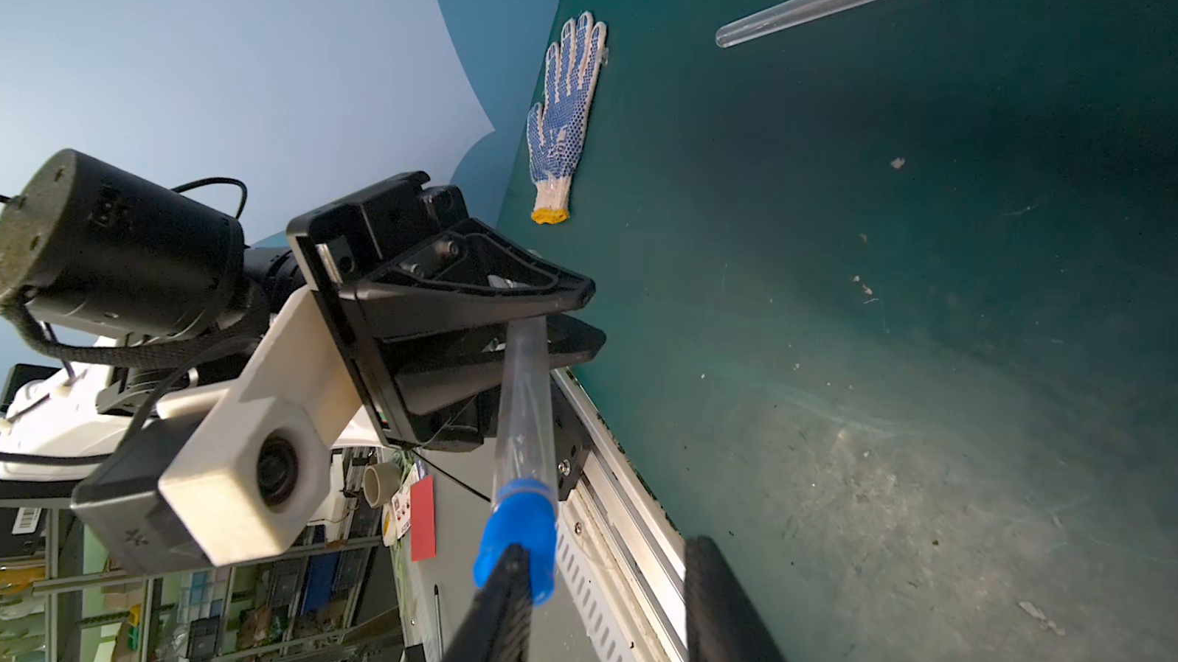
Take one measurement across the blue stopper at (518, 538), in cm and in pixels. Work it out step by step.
Physical size ≈ 1.5 cm
Opposite edges: (485, 529), (555, 549)
Apparent size = √((555 − 485)² + (549 − 529)²) = 73 px
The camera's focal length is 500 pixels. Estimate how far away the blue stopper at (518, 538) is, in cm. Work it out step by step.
Distance = focal length × physical size ÷ apparent size = 500 × 1.5 ÷ 73 = 10.3 cm
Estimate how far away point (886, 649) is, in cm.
23.2
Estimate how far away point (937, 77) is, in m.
0.244
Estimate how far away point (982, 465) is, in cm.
21.1
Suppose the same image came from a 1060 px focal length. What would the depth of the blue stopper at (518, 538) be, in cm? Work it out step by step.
Distance = focal length × physical size ÷ apparent size = 1060 × 1.5 ÷ 73 = 21.8 cm
